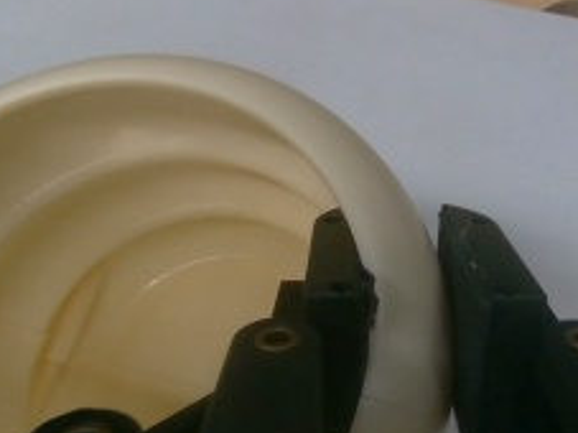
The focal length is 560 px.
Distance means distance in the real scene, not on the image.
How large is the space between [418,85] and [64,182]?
0.172 metres

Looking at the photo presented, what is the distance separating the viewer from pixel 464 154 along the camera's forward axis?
21.6cm

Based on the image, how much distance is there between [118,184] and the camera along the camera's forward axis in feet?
0.348

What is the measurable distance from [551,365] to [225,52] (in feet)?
0.762

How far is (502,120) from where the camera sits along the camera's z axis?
0.722 ft

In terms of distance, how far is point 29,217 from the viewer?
4.14 inches

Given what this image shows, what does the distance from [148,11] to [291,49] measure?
83 millimetres

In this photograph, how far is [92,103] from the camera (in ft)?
0.299

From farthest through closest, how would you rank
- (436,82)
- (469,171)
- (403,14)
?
(403,14) > (436,82) > (469,171)

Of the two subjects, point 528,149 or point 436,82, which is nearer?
point 528,149

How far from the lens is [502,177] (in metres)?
0.208

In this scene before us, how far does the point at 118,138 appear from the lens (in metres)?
0.098

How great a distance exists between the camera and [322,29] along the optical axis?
26.4 centimetres

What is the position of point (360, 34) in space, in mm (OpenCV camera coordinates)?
(34, -85, 257)

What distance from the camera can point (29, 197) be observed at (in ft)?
0.338

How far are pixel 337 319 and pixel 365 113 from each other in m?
0.181

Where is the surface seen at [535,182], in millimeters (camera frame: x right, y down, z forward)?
(95, -13, 204)

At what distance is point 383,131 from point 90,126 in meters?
0.152

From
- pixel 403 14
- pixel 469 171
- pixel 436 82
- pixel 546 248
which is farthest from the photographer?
pixel 403 14

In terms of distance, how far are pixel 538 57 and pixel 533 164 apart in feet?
0.188

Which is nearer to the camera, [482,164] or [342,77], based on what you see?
[482,164]

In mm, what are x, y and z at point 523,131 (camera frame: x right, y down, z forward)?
(95, -35, 216)
